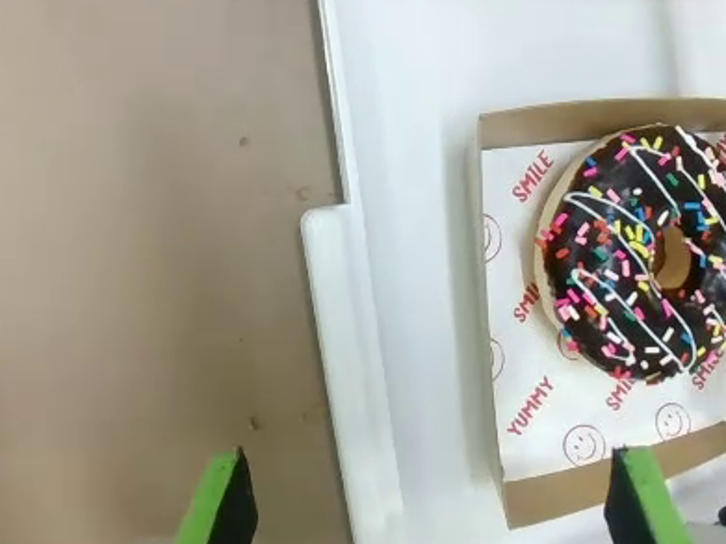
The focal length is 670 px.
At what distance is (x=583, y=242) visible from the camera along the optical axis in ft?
0.683

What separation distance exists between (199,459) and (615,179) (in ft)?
0.563

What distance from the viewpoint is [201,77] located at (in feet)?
0.678

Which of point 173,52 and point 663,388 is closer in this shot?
point 173,52

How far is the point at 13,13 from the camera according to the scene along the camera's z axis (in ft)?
0.615

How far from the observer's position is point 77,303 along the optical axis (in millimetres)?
208

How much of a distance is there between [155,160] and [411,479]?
0.469 ft

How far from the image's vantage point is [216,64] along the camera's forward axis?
207mm

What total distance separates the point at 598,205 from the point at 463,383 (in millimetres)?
80

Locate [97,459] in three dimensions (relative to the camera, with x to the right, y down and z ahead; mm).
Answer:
(-94, 66, 217)

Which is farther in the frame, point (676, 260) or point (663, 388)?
point (663, 388)

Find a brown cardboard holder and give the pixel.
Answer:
(533, 132)

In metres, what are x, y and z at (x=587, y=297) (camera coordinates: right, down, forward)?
(0.073, 0.009, 0.210)

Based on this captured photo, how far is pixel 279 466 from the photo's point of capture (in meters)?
0.234

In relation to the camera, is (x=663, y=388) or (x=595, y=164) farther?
(x=663, y=388)

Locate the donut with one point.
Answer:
[648, 253]

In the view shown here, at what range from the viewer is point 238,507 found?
5.08 inches

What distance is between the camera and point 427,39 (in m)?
0.218

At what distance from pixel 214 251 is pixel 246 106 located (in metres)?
0.048
